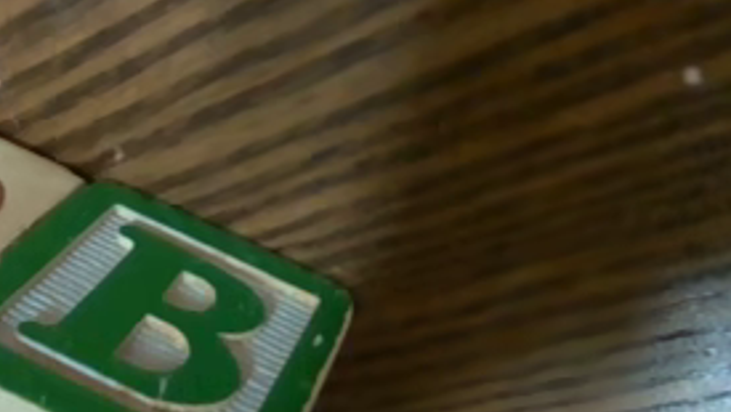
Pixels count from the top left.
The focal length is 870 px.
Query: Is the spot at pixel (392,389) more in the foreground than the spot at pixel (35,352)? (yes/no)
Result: No
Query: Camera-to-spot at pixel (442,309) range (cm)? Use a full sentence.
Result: The spot at pixel (442,309) lies at roughly 8.5 cm from the camera.
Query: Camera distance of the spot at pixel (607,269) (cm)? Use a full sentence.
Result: The camera's distance to the spot at pixel (607,269) comes out to 7.9 cm.
